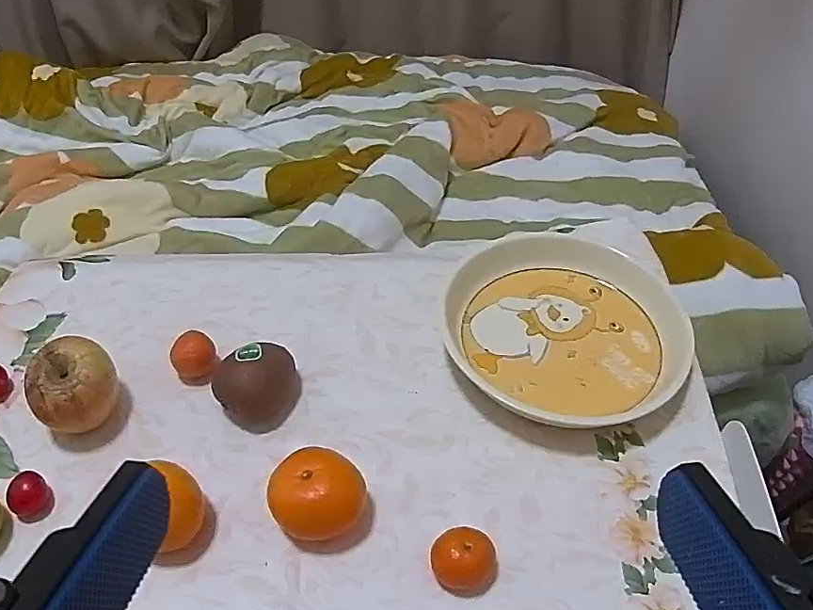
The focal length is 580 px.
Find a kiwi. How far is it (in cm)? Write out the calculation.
Position in the image: (255, 383)
Endpoints: (225, 410), (293, 361)
Size in the image = √((293 − 225)² + (410 − 361)²) = 84 px
Actual size ≈ 5.9 cm
Distance from the camera = focal length × actual size / size in the image = 580 × 5.9 / 84 = 40.7 cm
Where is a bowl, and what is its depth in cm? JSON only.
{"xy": [537, 251], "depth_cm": 49.8}
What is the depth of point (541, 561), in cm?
32.2
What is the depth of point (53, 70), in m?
1.030
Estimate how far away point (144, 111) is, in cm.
107.2
